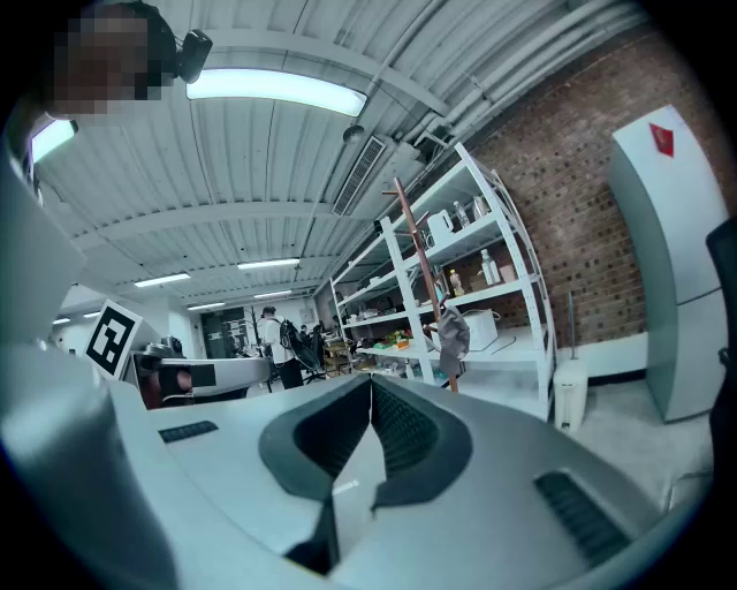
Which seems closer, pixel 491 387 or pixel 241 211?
pixel 491 387

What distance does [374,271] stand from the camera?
3141 millimetres

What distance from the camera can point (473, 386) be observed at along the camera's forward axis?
4.406 feet

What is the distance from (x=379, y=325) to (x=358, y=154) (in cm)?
275.2

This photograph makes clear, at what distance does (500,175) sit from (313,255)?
398.7 centimetres

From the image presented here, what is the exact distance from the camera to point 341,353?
3.092 m

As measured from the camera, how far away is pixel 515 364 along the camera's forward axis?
4.327 feet

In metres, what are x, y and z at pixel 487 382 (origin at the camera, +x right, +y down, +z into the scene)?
(1.084, 0.833, 1.320)

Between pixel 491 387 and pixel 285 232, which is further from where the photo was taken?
pixel 285 232

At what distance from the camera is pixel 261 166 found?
4.960ft

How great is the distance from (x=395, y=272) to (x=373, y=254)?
682 mm

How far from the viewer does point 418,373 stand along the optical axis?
1.953 meters

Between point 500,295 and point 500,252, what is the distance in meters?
0.395

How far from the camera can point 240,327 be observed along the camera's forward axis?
15.430 feet

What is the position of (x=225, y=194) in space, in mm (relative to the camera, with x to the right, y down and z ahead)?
(-1828, -1232, 1648)

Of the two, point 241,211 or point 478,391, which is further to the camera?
point 241,211

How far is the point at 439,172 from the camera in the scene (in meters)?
1.720
